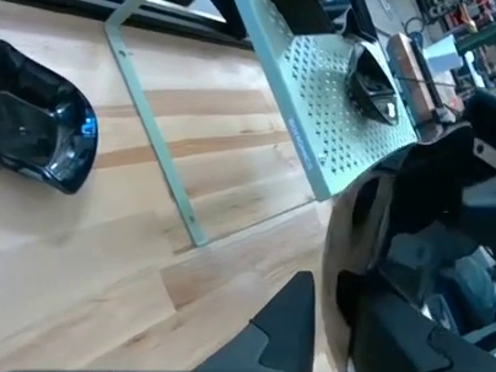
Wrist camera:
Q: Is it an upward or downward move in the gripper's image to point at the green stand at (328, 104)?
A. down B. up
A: B
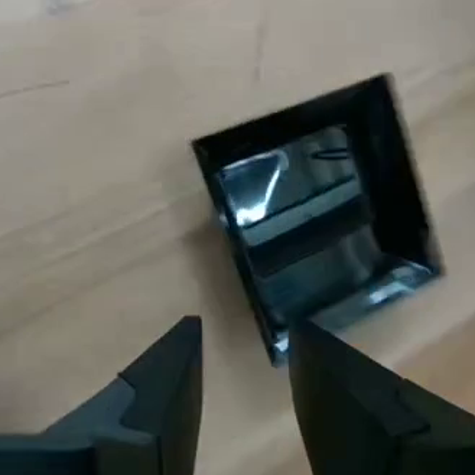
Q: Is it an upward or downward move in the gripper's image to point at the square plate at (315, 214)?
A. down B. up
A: B
